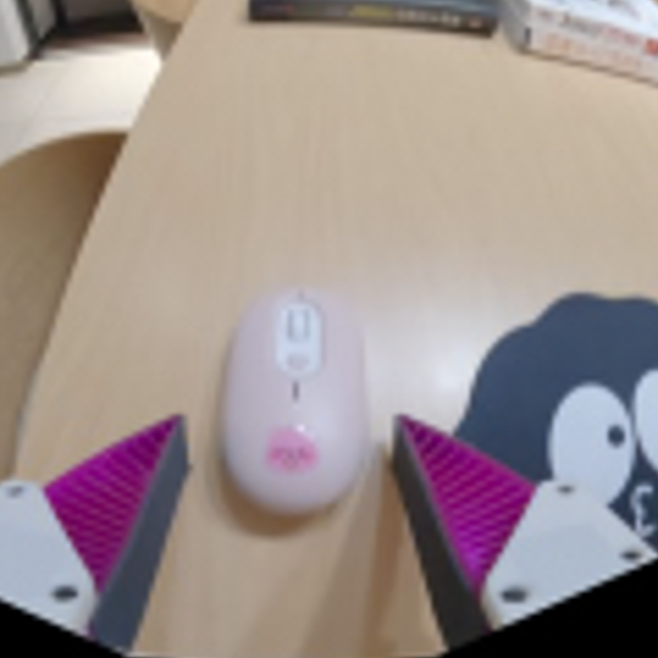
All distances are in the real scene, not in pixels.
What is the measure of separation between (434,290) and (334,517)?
12.8 cm

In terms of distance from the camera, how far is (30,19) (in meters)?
1.52

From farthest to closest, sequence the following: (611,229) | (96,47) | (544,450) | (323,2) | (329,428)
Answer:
1. (96,47)
2. (323,2)
3. (611,229)
4. (544,450)
5. (329,428)

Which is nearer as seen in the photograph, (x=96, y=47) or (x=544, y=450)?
(x=544, y=450)

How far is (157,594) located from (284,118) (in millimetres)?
305

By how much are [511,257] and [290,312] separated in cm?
14.0

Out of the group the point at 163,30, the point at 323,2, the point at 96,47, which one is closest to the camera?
the point at 323,2

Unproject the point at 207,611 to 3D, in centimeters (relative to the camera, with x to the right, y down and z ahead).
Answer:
(-4.6, 12.3, 17.4)

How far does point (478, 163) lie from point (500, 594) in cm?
28.9

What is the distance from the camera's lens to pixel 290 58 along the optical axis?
1.182 ft

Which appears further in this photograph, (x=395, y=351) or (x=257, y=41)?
(x=257, y=41)

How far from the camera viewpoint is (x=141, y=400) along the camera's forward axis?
0.712ft

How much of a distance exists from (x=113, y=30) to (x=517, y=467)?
2351mm

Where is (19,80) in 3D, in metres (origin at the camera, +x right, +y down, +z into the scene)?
(-1.383, -1.057, 1.620)

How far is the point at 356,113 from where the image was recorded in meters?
0.33

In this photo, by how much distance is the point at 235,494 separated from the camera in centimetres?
20.0

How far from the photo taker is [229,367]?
0.21 meters

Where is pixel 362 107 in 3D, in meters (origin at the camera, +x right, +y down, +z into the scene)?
(0.027, -0.161, 0.329)

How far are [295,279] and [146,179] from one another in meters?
0.12

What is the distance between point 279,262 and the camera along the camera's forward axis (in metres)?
0.26

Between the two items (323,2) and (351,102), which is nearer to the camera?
(351,102)

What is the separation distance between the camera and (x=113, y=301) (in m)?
0.24

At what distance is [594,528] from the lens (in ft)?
0.29
